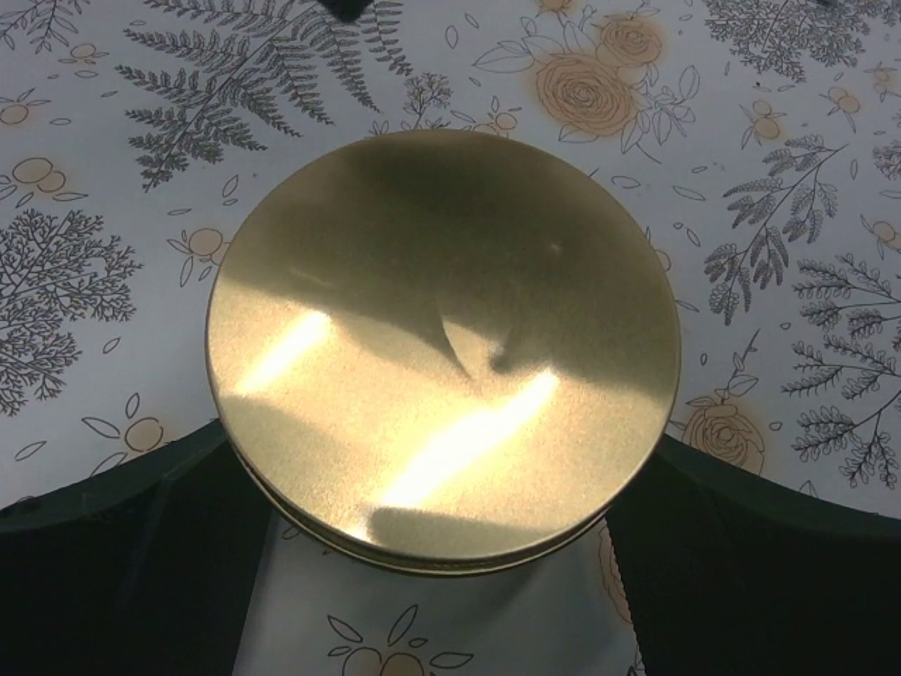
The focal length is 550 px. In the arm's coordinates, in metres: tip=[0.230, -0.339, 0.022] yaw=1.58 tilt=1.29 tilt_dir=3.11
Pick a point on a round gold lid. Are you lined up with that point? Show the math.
Round gold lid: at (442, 330)
Where the gripper would land, going straight down: (434, 409)
Gap right in the picture ≈ -0.008 m
Gap up in the picture ≈ -0.005 m (as if seen from straight overhead; perspective puts the point's pixel above the landing spot)
Picture right, in the arm's axes = (cos(yaw), sin(yaw)) = (cos(1.58), sin(1.58)) = (-0.009, 1.000)
Picture up, in the arm's axes = (-sin(yaw), cos(yaw)) = (-1.000, -0.009)
Move = gap right × picture right + gap up × picture up = -0.008 × (-0.009, 1.000) + (-0.005) × (-1.000, -0.009) = (0.005, -0.008) m
Goal = tip + move = (0.230, -0.339) + (0.005, -0.008) = (0.235, -0.347) m
Distance to move = √(0.005² + (-0.008)²) = 0.009 m
Lined up (within 0.02 m)? 0.009 < 0.02, so yes
